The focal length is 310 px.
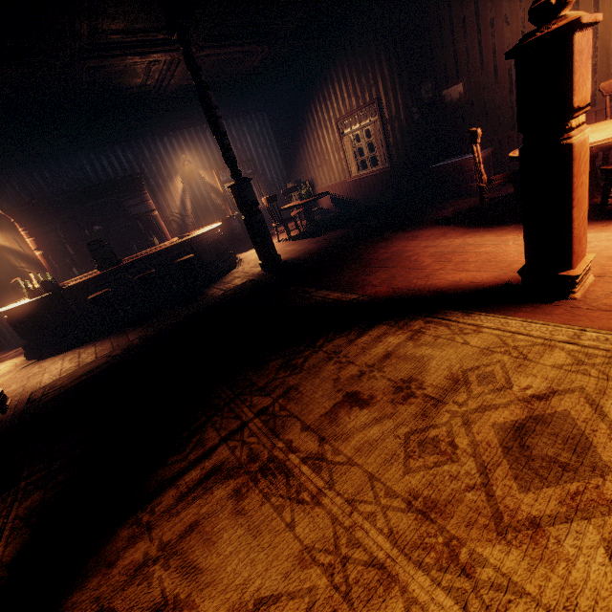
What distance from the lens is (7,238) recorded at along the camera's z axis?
7.32 metres

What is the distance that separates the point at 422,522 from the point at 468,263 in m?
2.77

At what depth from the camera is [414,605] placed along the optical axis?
1012 mm

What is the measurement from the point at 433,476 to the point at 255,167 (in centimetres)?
1101

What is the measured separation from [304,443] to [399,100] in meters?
7.89

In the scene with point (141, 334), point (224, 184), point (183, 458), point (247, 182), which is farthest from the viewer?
point (224, 184)

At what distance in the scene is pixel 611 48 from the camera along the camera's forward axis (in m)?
4.39

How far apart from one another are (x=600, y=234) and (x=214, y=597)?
13.2 ft

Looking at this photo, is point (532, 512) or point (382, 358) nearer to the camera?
point (532, 512)

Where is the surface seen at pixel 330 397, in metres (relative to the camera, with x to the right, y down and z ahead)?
(0.16, 0.61, 2.05)

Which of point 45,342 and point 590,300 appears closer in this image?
point 590,300

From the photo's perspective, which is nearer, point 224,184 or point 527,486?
point 527,486

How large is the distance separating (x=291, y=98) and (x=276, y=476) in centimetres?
1072

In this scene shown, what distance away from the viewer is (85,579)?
4.79 feet

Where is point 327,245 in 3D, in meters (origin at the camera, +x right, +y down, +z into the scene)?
(0.44, -1.23, 6.21)

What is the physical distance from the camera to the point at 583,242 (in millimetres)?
2186

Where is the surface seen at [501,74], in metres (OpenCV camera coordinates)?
(3.47, -4.12, 5.44)

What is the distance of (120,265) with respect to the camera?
6.21 m

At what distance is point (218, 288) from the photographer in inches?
235

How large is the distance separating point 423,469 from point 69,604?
5.61 feet

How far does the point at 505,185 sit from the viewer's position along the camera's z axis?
5785 millimetres

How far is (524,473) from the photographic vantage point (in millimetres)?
1261

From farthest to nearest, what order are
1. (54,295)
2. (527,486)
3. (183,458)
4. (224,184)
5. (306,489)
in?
(224,184), (54,295), (183,458), (306,489), (527,486)
